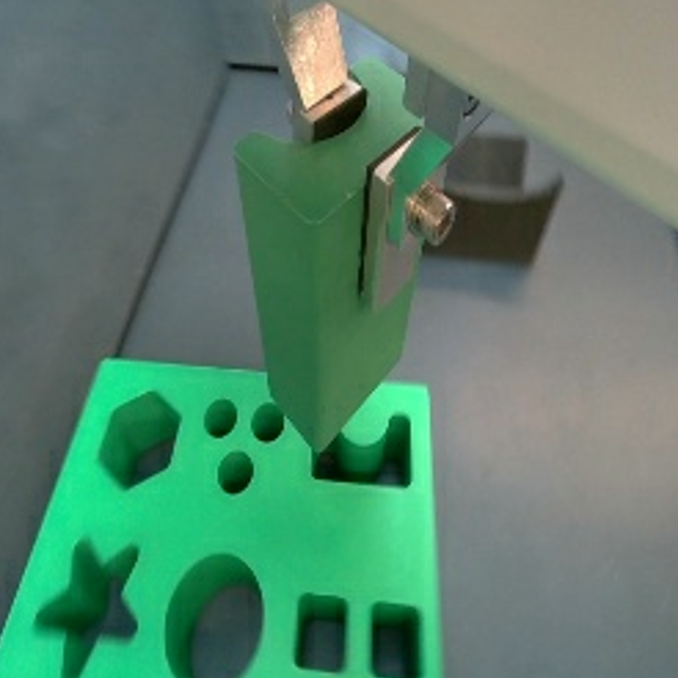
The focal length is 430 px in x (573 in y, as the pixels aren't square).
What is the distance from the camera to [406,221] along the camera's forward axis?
11.7 cm

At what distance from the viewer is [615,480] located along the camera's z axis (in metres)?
0.317

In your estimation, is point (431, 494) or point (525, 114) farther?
point (431, 494)

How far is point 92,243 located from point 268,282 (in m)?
0.278

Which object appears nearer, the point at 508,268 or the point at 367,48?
the point at 508,268

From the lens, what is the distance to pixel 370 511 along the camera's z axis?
0.256 metres

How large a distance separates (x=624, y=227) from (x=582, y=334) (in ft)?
0.416

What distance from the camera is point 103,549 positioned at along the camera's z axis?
24.3 centimetres

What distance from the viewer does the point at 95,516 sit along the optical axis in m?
0.251

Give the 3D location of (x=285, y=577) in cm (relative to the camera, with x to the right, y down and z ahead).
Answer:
(-3.0, 9.9, 23.8)

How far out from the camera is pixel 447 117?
0.098 meters

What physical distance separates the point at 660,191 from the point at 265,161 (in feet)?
0.308

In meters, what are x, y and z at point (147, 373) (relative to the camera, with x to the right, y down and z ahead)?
(-0.134, 0.018, 0.297)

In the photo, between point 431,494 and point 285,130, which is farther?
point 285,130

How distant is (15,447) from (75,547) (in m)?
0.084

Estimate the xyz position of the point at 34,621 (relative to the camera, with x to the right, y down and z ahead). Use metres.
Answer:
(-0.163, 0.114, 0.225)

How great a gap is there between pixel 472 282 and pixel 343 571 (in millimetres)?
245

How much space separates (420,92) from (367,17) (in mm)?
24

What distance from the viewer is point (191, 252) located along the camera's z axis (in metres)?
0.419

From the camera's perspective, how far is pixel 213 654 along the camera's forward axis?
0.260 metres

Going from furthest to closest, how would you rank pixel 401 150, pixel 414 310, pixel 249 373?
pixel 414 310
pixel 249 373
pixel 401 150

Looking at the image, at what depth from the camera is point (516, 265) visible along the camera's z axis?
413 mm

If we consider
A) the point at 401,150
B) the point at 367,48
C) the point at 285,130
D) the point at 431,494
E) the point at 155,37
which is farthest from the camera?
the point at 367,48
